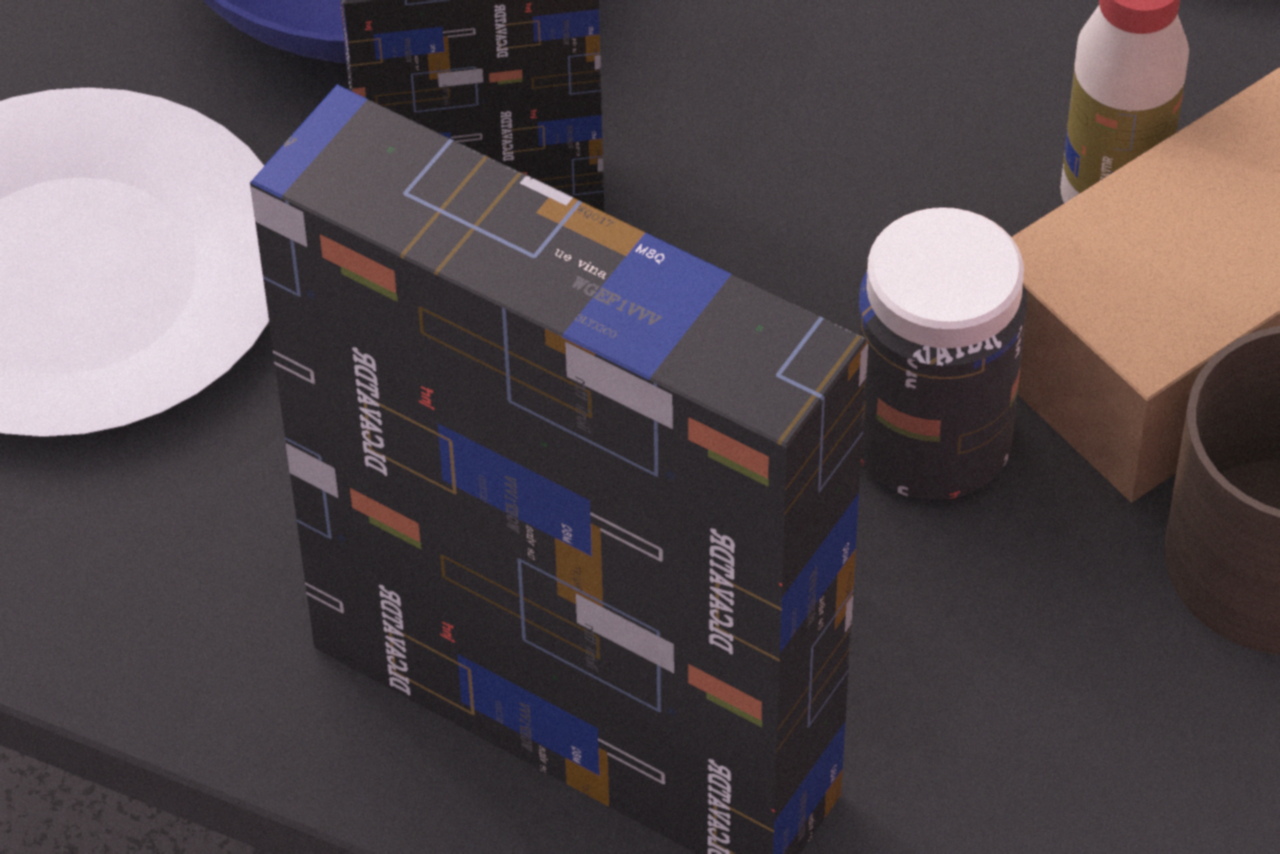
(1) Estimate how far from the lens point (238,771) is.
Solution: Approximately 1.41 m.
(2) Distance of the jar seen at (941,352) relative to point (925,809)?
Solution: Approximately 0.16 m.
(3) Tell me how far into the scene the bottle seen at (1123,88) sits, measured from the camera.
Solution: Approximately 1.49 m.
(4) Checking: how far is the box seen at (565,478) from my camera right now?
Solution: Approximately 1.25 m.
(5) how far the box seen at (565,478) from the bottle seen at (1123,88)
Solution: Approximately 0.35 m.
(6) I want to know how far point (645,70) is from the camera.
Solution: Approximately 1.61 m.
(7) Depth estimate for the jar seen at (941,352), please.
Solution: Approximately 1.40 m.
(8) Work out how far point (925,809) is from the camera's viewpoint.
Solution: Approximately 1.40 m.
